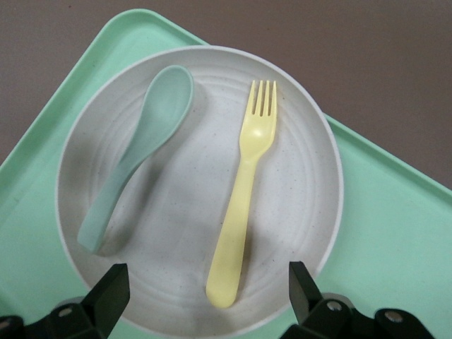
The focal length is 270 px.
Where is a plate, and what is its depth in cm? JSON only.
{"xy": [165, 224], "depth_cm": 20.4}
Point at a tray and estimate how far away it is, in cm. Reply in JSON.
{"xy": [390, 259], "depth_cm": 18.2}
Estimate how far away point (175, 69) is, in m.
0.198
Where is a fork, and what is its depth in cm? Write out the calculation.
Location: (259, 120)
Opposite edges: (218, 307), (269, 82)
Span in pixels = sqrt((269 - 218)^2 + (307 - 82)^2) = 231 px
Physical span ≈ 15.8 cm
Depth = focal length * physical span / span in pixels = 270 * 15.8 / 231 = 18.5 cm
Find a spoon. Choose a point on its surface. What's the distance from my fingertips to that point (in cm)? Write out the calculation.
Where the fingertips would meet: at (209, 270), depth ≈ 16.4 cm
Spoon: at (167, 104), depth ≈ 20.5 cm
Forward = object depth - fingertip depth = 20.5 - 16.4 = 4.1 cm
Right of the fingertips ≈ -3.5 cm
Down from the fingertips ≈ -11.0 cm
Total distance = sqrt(forward^2 + right^2 + down^2) = sqrt(4.1^2 + (-3.5)^2 + (-11.0)^2) = 12.2 cm
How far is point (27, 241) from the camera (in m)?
0.221
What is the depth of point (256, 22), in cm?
22.2
